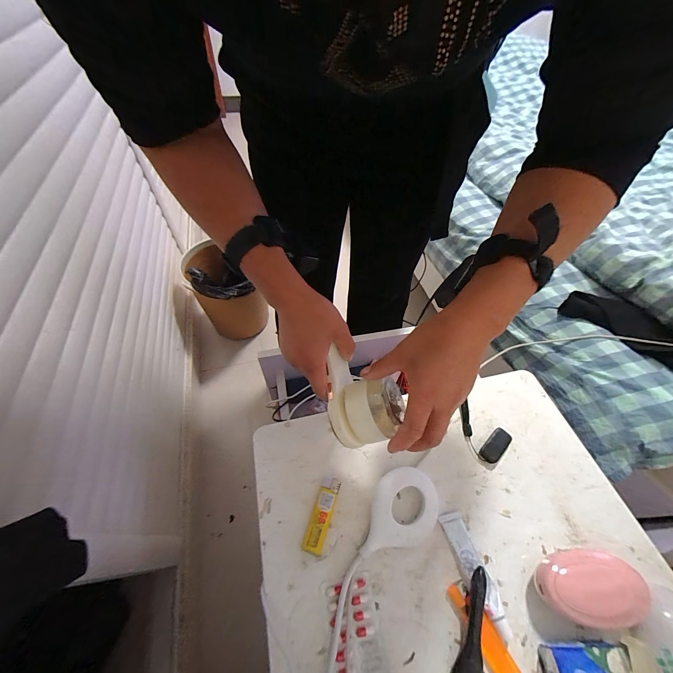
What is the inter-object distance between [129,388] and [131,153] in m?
0.672

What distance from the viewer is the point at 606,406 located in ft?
1.539

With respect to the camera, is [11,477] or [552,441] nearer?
[11,477]

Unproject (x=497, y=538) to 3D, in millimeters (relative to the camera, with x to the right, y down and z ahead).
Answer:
(198, 248, 352)

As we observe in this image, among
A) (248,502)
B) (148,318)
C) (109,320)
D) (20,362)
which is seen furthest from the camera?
(248,502)

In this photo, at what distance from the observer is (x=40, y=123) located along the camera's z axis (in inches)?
17.96

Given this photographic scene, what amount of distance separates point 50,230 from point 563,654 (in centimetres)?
81.4

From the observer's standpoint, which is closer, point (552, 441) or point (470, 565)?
point (470, 565)

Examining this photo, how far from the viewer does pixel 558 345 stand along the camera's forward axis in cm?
54.6

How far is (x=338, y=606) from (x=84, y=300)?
56.7cm

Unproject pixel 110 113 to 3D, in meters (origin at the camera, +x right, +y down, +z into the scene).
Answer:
(-0.542, -0.534, 0.684)

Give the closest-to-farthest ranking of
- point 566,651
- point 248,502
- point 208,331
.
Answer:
point 566,651
point 248,502
point 208,331

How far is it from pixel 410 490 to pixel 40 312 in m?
0.539

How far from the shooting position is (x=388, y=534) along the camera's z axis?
333mm

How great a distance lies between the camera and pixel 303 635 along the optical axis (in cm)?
29.3

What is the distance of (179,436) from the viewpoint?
73.1cm

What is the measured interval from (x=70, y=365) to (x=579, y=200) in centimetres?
63.7

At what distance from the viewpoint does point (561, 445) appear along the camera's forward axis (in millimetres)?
424

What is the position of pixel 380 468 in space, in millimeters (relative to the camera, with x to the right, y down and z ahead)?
(60, 179, 389)

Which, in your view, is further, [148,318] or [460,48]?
[148,318]

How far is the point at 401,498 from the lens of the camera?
0.369 metres

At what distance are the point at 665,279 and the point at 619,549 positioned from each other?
0.472m

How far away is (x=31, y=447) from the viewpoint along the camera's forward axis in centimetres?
32.6
